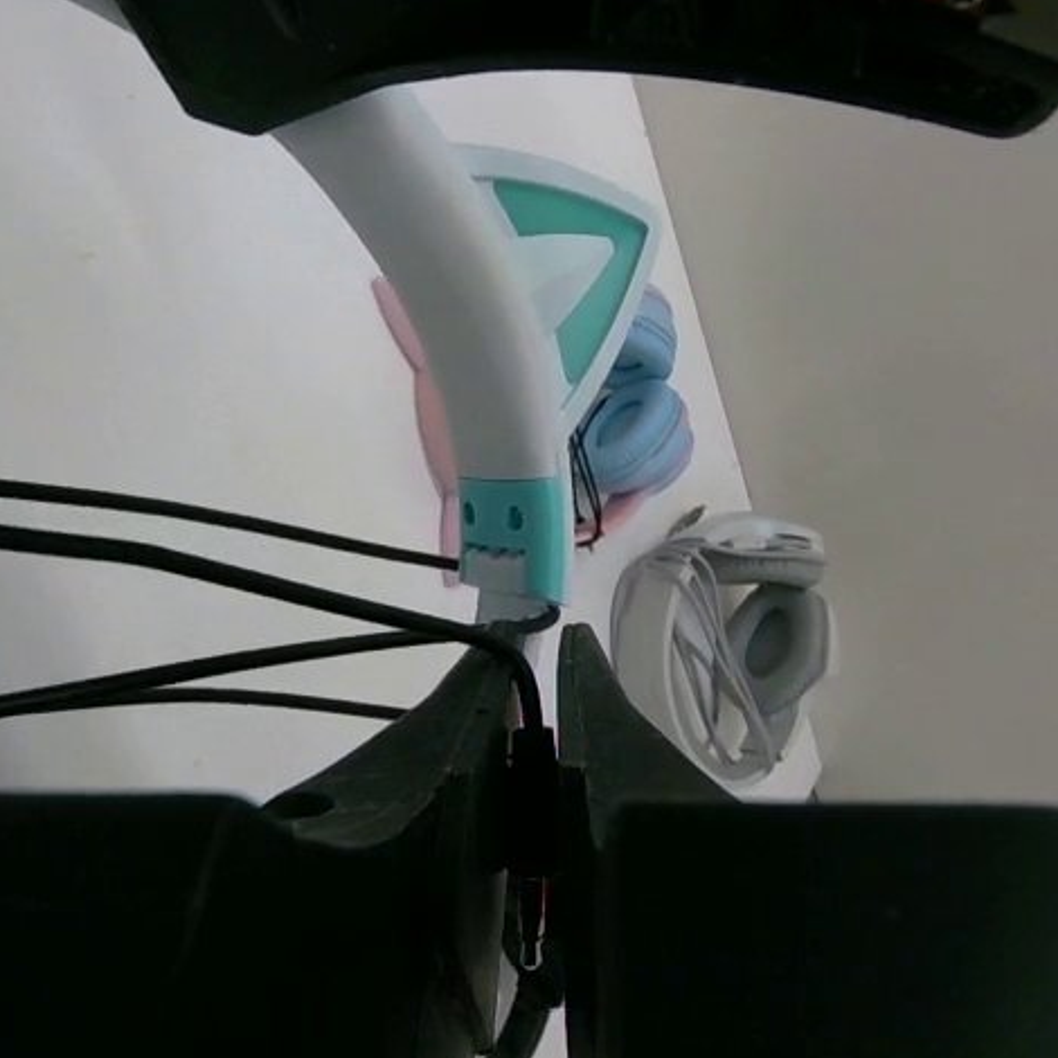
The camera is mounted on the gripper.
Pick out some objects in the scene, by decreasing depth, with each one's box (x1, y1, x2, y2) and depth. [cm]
1. white headphones: [612, 513, 837, 788]; 71.0 cm
2. pink and blue headphones: [574, 286, 696, 515]; 55.0 cm

